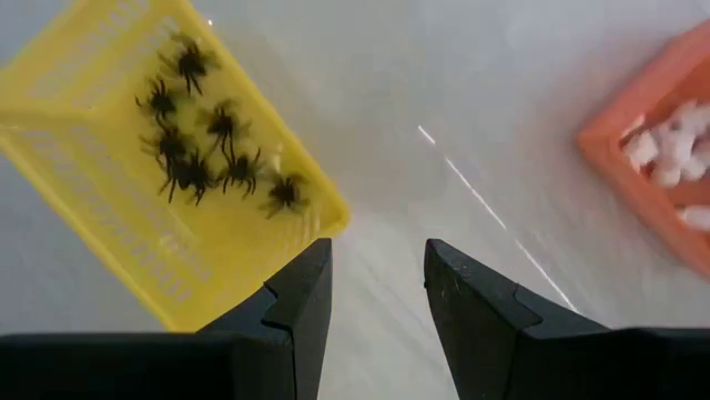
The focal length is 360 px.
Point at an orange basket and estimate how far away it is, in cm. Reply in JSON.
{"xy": [673, 81], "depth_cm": 16.7}
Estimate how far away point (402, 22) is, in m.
0.208
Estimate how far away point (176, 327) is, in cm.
18.3
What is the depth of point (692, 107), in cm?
20.7
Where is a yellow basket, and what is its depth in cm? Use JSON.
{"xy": [193, 256], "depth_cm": 22.1}
